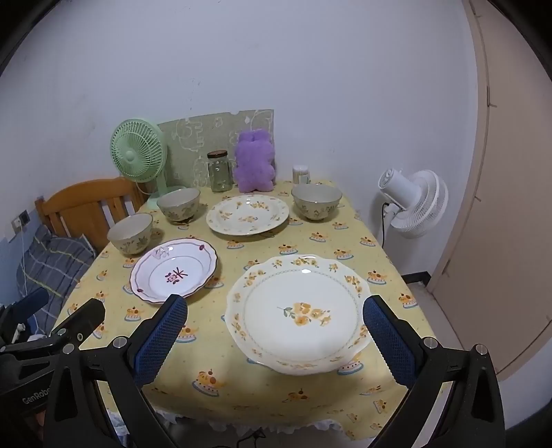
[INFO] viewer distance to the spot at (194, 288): 310 millimeters
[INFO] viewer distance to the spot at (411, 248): 1057 millimeters
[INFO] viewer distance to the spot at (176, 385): 202 millimeters
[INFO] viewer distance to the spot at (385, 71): 557 millimeters
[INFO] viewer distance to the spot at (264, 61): 554 millimeters
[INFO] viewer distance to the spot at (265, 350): 243 millimeters
